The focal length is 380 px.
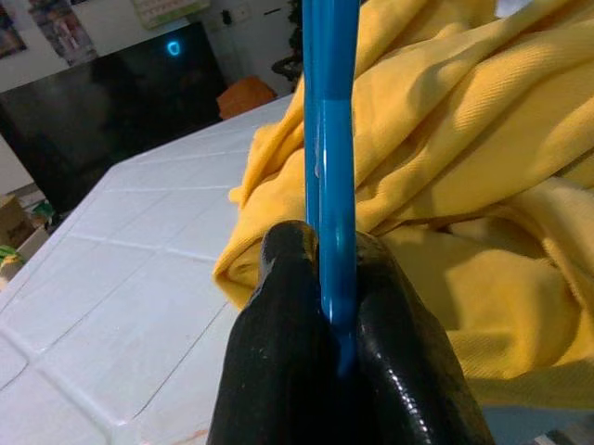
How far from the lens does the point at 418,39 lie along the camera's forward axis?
0.179 m

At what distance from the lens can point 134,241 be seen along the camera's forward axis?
0.361 m

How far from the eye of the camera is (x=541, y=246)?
132mm

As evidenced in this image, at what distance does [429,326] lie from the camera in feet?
0.208

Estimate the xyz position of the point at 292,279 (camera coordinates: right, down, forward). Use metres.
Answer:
(-0.001, 0.010, 0.069)

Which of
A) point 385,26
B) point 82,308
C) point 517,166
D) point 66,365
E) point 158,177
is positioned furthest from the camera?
point 158,177

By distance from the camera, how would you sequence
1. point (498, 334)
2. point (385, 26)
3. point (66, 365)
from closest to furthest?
point (498, 334) → point (385, 26) → point (66, 365)

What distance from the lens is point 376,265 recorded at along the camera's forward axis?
0.237ft

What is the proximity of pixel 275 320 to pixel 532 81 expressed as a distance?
0.123m

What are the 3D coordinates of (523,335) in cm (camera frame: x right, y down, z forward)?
(6.7, 3.3, 11.2)

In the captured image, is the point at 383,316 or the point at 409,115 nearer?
the point at 383,316

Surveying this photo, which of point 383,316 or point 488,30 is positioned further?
point 488,30

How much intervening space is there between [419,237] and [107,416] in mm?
163

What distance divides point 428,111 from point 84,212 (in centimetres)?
52.1

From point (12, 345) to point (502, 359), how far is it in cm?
30.3

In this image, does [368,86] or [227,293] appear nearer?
[368,86]

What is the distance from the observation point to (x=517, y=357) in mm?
111

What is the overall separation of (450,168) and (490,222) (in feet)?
0.088

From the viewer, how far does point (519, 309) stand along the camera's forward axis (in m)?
0.116

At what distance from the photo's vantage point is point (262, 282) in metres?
0.073

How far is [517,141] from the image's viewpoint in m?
0.134

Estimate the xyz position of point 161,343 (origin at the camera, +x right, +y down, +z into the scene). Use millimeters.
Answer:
(-77, 66, 208)

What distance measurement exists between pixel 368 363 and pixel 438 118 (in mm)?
109
